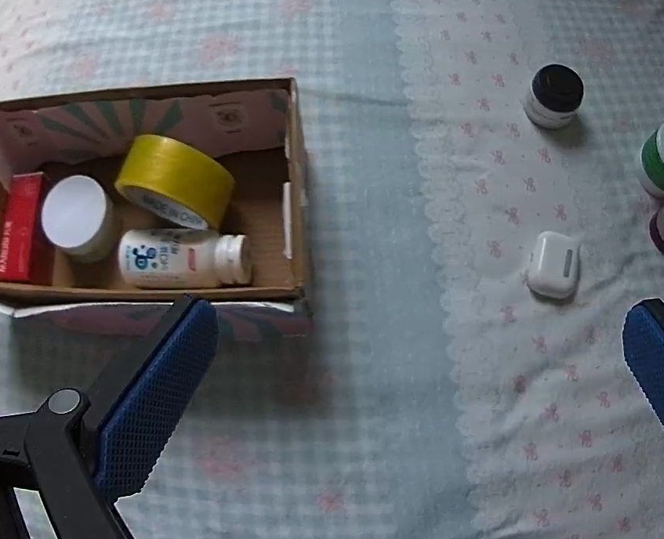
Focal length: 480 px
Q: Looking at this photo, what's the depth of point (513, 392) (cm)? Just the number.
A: 36.8
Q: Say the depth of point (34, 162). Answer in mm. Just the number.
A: 431
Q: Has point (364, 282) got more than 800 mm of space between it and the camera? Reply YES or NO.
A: NO
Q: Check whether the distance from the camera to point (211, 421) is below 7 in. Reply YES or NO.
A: NO
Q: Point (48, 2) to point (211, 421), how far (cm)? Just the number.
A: 57.8
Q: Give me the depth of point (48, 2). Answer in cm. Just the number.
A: 52.0
